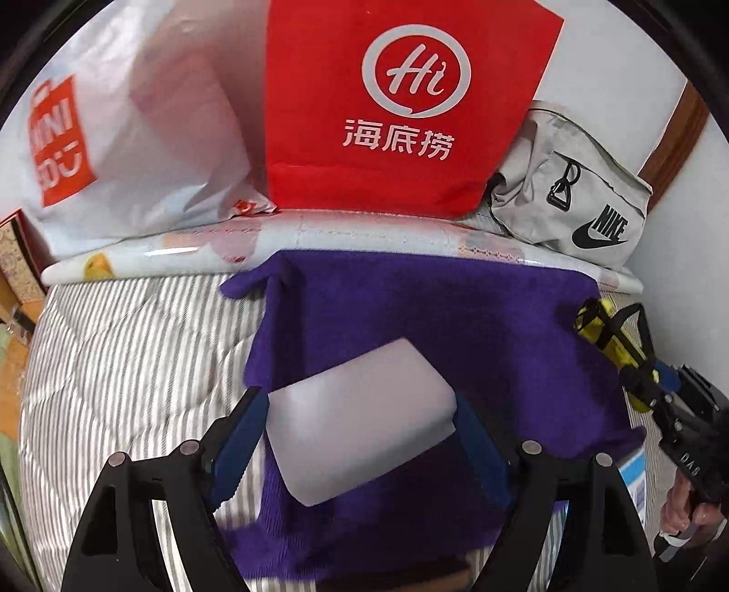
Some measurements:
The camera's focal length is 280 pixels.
**Question:** Tell me whether the white foam block located at x=359, y=432 is closer to the camera than the purple towel located at x=455, y=318.
A: Yes
B: No
**Answer:** A: Yes

**Question:** Tell me whether pixel x=579, y=173 is closer to the camera than pixel x=129, y=405.
A: No
B: Yes
**Answer:** A: No

**Question:** Tell me whether pixel x=326, y=489 is closer to the camera than pixel x=214, y=235.
A: No
B: Yes
**Answer:** B: Yes

